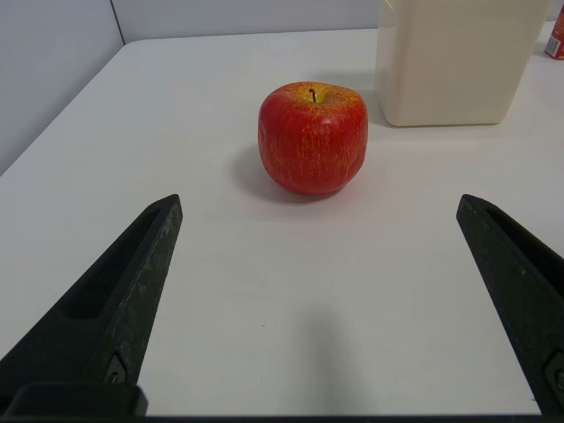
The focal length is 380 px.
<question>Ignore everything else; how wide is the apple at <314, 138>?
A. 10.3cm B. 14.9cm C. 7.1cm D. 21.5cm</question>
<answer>C</answer>
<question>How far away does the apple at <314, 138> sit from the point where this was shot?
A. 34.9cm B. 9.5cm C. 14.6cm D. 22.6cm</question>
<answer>D</answer>
